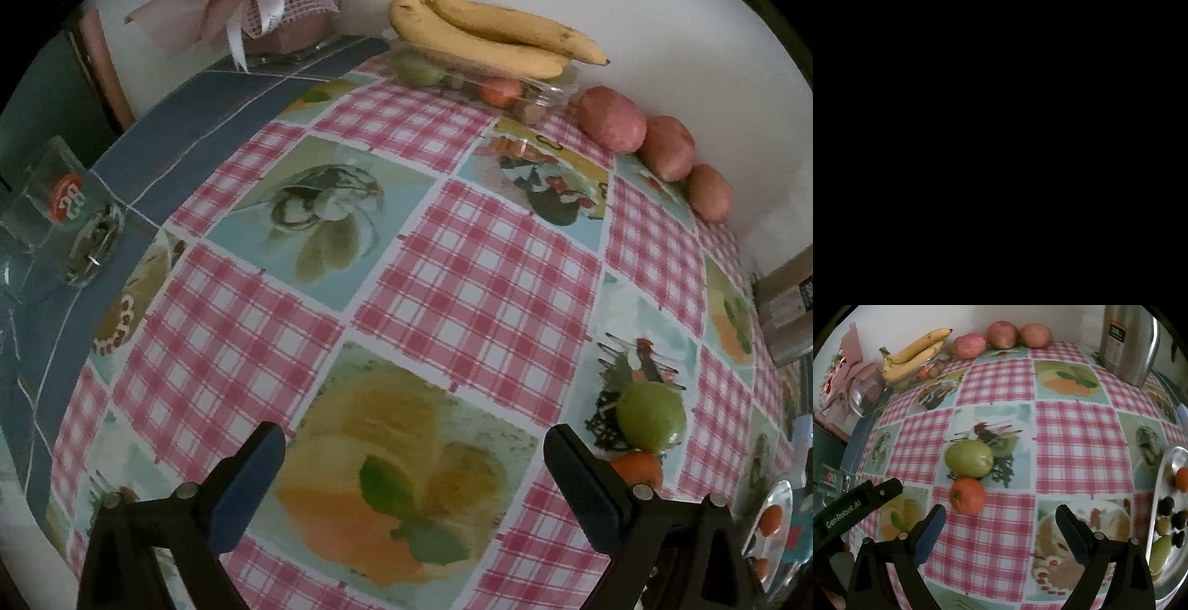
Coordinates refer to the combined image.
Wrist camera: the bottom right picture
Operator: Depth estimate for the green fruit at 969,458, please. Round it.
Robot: From the lens, the green fruit at 969,458 is about 5 inches away.
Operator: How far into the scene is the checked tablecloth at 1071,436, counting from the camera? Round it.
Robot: In camera coordinates, the checked tablecloth at 1071,436 has a depth of 6 inches.
